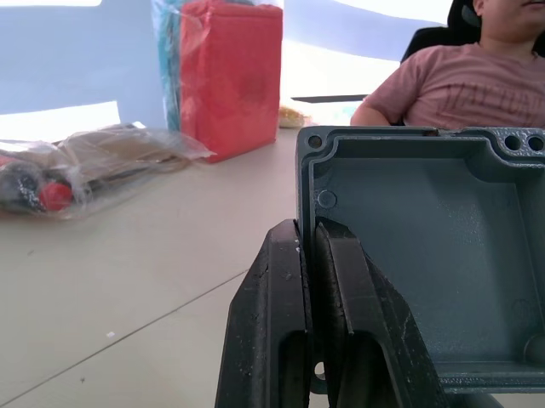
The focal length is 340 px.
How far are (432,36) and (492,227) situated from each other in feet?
3.288

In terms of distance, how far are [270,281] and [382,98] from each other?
3.146 feet

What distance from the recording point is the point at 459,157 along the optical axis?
11.0 cm

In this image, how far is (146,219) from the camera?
385 mm

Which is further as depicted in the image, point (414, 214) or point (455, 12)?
point (455, 12)

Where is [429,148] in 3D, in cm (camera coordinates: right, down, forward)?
(4.9, -1.7, 10.5)

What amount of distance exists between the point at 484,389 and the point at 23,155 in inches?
19.89

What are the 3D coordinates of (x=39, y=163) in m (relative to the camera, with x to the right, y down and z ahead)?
(-0.291, -0.049, 0.412)

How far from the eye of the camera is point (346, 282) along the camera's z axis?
0.063 m

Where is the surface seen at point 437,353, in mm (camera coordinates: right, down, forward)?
(48, 44, 95)

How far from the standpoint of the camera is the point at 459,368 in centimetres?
9.0

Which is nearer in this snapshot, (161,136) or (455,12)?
(161,136)

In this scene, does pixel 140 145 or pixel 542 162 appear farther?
pixel 140 145

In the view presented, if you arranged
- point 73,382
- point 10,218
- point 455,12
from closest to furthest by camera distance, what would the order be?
1. point 73,382
2. point 10,218
3. point 455,12

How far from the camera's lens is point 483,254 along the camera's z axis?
104 millimetres

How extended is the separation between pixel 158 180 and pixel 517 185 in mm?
438

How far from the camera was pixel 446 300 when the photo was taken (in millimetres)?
100

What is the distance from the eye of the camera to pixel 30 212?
0.362 metres

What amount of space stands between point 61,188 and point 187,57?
0.246 meters

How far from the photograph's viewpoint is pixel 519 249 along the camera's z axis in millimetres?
105

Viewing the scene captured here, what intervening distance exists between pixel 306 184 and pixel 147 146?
0.467 meters

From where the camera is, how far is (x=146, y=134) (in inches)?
20.26

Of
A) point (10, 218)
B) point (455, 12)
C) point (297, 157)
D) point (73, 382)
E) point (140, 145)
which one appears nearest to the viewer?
point (297, 157)
